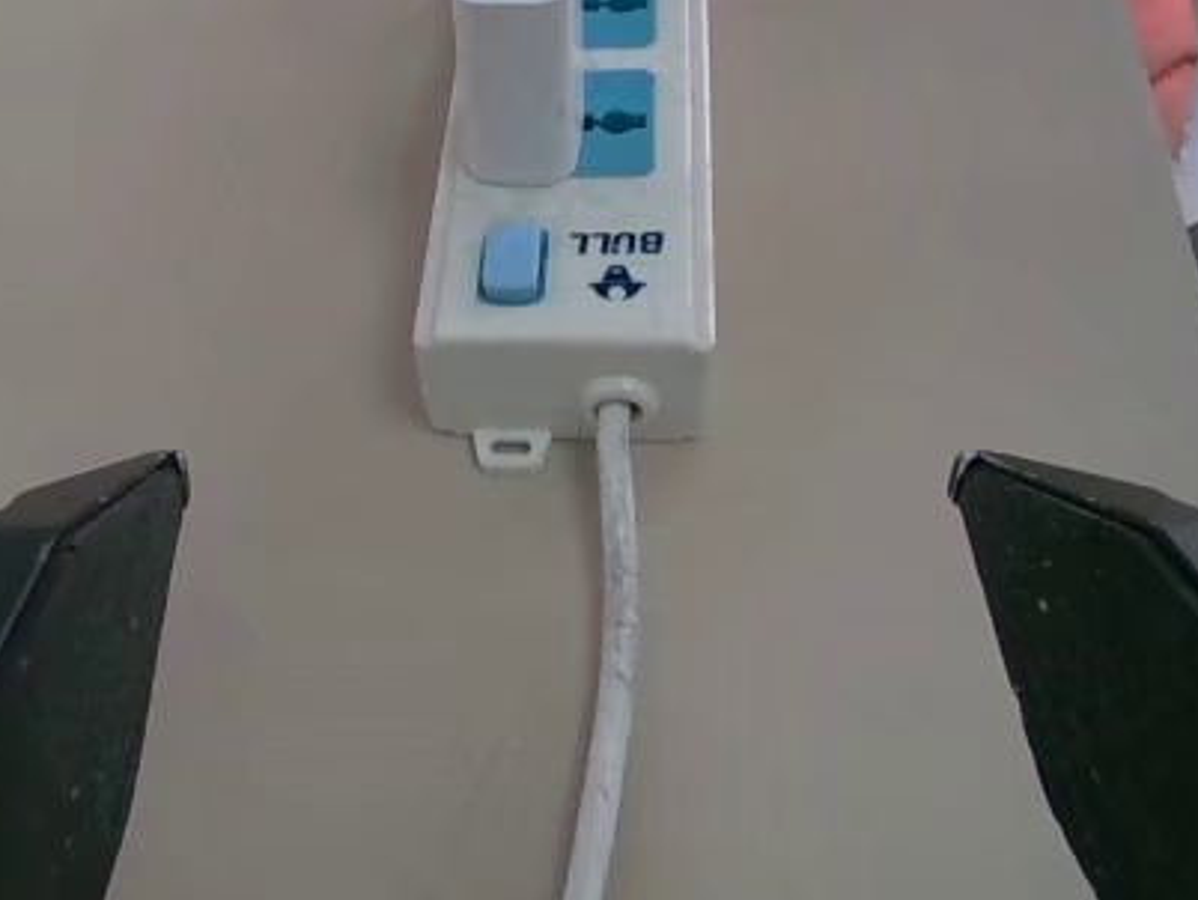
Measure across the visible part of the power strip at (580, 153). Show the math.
Physical span ≈ 5.6 cm
Opposite edges: (442, 153), (707, 153)
Span in the image = 707 − 442 = 265 px
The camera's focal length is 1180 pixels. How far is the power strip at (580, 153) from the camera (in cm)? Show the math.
Depth = focal length × physical span / span in the image = 1180 × 5.6 / 265 = 24.9 cm
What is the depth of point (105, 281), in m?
0.286
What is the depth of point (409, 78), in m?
0.312
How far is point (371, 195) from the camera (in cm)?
29.1
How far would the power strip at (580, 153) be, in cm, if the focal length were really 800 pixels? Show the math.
Depth = focal length × physical span / span in the image = 800 × 5.6 / 265 = 16.9 cm
